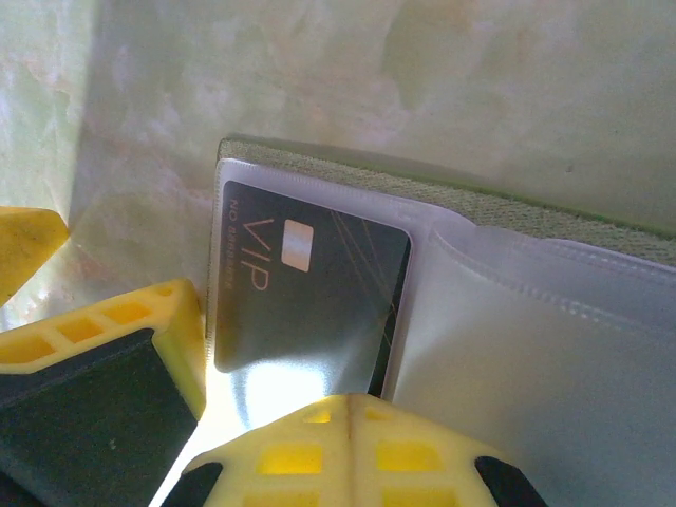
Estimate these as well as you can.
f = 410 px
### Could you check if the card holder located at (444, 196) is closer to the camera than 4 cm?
Nope.

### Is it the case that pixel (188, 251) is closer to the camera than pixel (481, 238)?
Nope.

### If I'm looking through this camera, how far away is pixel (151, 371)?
9.7 cm.

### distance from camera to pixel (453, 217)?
7.9 cm.

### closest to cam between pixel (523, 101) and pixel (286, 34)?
Pixel (523, 101).

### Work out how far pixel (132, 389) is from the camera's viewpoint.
9.4 cm.

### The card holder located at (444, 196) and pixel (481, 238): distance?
1.1 cm.

